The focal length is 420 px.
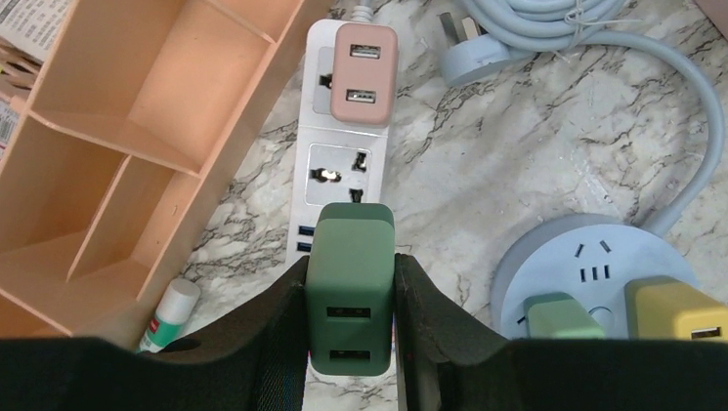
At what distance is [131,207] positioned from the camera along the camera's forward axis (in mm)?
234

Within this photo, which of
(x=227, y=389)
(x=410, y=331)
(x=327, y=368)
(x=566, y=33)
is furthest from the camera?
(x=566, y=33)

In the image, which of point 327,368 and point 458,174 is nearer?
point 327,368

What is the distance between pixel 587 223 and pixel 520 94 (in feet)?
0.268

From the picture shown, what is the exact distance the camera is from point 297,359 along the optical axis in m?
0.117

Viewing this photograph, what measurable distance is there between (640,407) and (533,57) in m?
0.242

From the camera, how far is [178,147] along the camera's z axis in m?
0.239

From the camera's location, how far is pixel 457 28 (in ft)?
0.776

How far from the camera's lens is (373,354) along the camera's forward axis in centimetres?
12.4

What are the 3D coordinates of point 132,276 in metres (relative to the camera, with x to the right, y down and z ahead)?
(-0.136, 0.042, 0.251)

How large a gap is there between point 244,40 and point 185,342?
0.624ft

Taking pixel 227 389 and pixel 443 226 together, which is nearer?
pixel 227 389

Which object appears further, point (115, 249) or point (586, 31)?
point (115, 249)

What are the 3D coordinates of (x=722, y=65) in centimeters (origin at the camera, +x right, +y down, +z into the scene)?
(19.9, -7.8, 22.9)

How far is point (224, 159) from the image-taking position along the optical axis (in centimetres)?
23.4

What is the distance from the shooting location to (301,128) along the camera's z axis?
0.227 metres

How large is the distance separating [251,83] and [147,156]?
6.2 centimetres

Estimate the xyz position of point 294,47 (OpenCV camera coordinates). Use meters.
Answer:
(-0.038, -0.086, 0.232)

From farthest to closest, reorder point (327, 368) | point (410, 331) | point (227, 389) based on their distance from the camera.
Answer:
point (327, 368) → point (410, 331) → point (227, 389)

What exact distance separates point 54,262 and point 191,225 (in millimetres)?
69

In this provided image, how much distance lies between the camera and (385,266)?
0.122m

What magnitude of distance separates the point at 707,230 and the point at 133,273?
34.2 centimetres

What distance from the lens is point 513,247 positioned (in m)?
0.250
